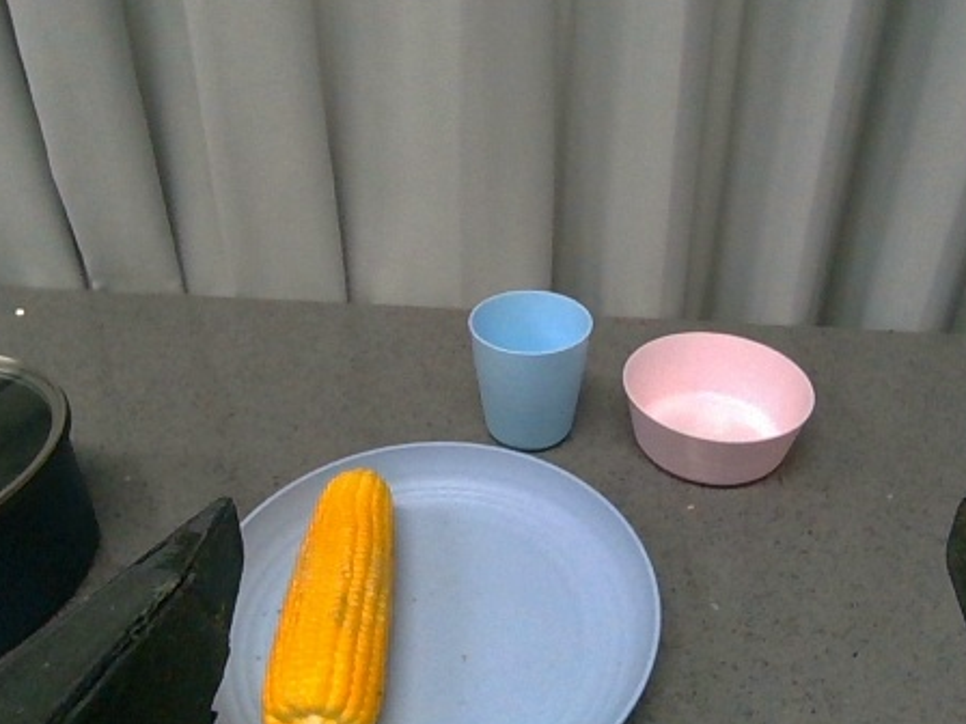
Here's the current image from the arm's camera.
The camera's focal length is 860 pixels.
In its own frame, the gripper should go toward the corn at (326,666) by 85 mm left and 234 mm down.
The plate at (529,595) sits 368 mm from the gripper's fingertips.
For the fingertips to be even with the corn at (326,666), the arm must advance 163 mm.
